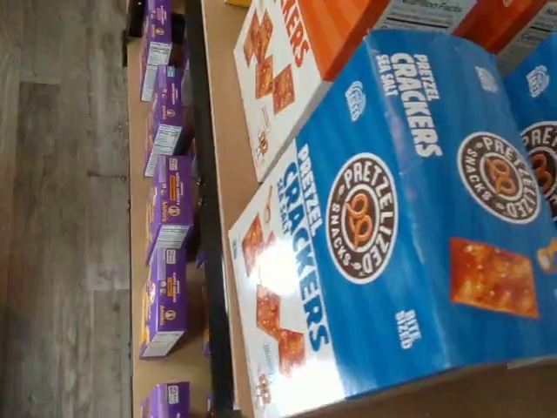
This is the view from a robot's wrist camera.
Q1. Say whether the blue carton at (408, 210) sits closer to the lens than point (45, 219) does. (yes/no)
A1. Yes.

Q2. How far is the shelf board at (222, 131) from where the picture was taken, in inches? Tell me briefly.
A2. In this image, the depth of the shelf board at (222, 131) is roughly 17.5 inches.

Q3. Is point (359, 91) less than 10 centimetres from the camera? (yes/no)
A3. No.

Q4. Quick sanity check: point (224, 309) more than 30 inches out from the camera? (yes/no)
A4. No.

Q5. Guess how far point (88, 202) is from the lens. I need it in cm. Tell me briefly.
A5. From the lens, point (88, 202) is about 114.2 centimetres away.

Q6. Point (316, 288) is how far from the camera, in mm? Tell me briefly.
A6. Point (316, 288) appears at a camera distance of 262 millimetres.

